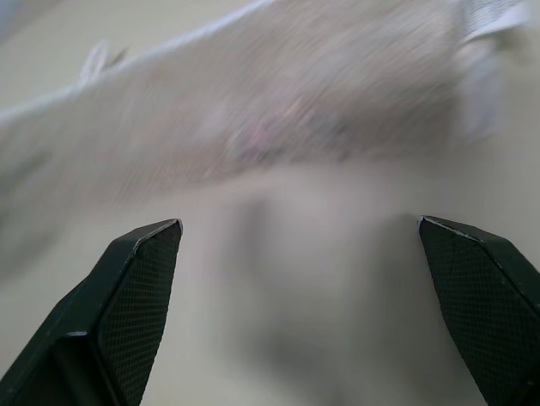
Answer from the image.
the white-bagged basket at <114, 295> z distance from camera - Not in view.
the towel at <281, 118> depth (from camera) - 0.13m.
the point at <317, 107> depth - 0.13m.
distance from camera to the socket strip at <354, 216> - Not in this picture.
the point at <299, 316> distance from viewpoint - 0.10m.
